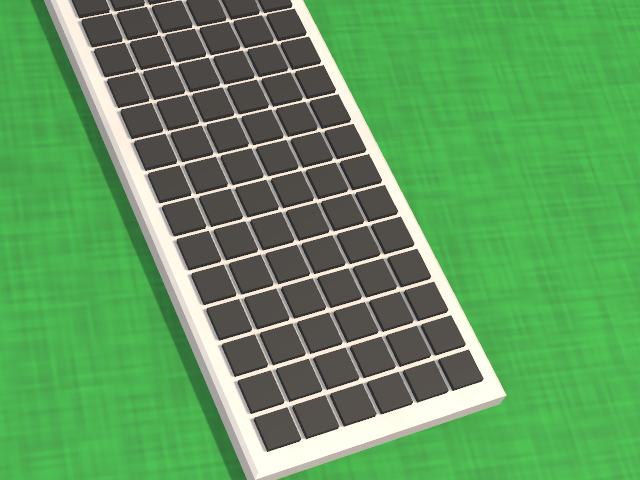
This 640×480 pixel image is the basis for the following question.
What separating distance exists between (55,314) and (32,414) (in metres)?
0.05

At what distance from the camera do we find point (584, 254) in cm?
75.9

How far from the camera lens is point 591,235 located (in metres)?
0.77

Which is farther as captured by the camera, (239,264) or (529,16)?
(529,16)

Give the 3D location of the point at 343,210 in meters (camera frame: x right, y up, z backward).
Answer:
(0.011, 0.014, -0.717)

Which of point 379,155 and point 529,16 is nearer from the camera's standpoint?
point 379,155

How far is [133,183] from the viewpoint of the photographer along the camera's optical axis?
70.2 cm

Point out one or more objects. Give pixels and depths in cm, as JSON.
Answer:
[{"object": "keyboard", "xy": [275, 227], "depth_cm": 70.3}]

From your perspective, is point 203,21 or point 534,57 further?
point 534,57

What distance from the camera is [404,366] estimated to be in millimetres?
684

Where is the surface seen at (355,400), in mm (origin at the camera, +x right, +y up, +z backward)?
(16, -72, -666)

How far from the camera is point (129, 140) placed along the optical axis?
2.340 ft

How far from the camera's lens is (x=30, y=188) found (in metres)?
0.70

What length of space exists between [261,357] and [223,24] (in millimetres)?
190

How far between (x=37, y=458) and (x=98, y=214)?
128mm

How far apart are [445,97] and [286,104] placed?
9.6 cm

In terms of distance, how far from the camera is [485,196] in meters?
0.76

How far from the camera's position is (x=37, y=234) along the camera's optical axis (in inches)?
27.22
